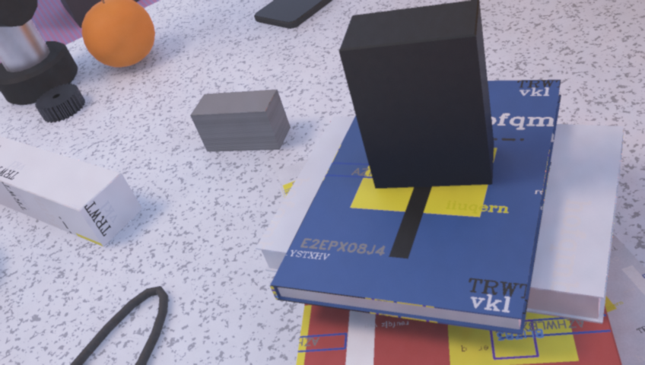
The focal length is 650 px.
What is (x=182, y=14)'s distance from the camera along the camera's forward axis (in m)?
0.824

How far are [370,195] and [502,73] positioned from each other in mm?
258

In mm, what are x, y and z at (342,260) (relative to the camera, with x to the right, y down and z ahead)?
(10, 39, 322)

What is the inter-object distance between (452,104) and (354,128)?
10.6 cm

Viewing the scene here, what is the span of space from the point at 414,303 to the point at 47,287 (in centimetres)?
32.1

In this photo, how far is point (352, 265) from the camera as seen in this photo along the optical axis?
318mm

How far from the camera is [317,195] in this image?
1.195 feet

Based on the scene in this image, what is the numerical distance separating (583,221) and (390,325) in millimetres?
108

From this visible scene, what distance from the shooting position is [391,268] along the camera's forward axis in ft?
1.017

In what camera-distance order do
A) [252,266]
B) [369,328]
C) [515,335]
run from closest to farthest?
1. [515,335]
2. [369,328]
3. [252,266]

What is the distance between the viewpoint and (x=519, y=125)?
1.200 feet

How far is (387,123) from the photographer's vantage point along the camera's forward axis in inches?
12.70

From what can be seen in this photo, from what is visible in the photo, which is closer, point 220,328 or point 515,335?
point 515,335

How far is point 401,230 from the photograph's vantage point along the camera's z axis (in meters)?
0.328

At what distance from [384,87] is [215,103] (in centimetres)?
27.3

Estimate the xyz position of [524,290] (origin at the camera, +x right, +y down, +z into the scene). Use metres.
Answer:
(0.088, 0.047, 0.282)

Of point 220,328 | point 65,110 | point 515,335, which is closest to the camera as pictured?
point 515,335

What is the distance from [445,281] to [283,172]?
0.209 meters

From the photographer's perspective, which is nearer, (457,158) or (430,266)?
(430,266)

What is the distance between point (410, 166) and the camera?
13.31 inches

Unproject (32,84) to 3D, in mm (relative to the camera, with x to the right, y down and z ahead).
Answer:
(-323, -110, 719)

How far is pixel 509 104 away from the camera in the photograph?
382 millimetres
